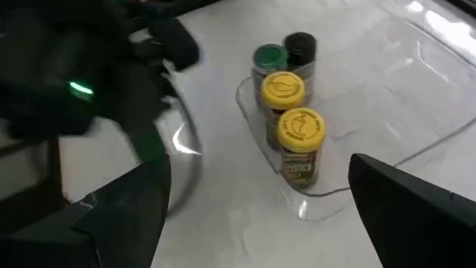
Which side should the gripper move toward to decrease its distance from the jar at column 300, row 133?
right
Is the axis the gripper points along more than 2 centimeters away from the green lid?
yes
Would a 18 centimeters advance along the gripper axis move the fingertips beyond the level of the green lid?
no
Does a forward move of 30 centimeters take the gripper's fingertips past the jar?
yes
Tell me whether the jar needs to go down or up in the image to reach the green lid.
up
